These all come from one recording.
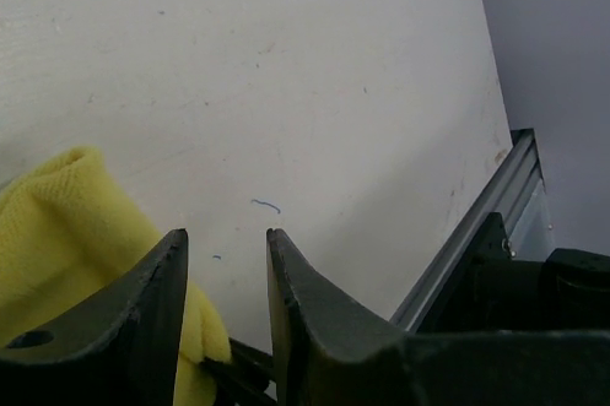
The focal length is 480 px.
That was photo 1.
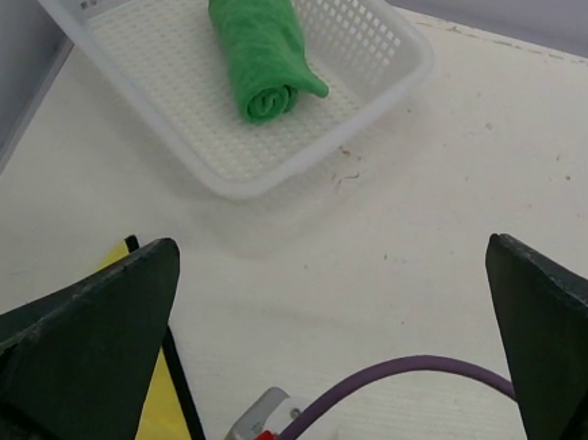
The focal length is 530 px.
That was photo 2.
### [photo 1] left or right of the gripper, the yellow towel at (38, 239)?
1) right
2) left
2

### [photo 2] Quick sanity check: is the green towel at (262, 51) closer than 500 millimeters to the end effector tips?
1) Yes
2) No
1

